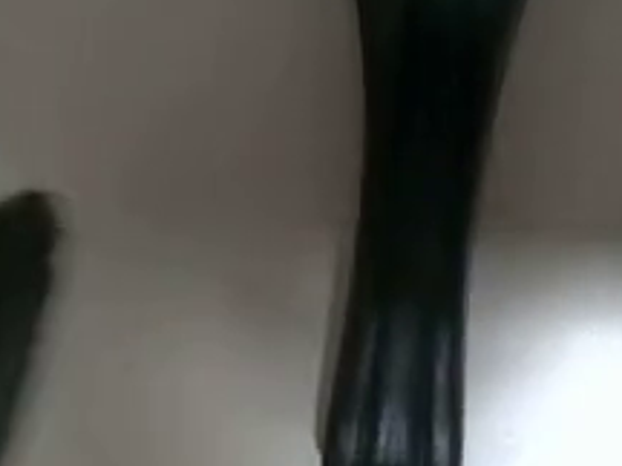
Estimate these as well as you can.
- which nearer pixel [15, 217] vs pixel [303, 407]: pixel [15, 217]
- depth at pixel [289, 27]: 14.5 cm
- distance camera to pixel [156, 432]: 16.6 cm
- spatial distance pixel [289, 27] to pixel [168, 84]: 2.1 cm
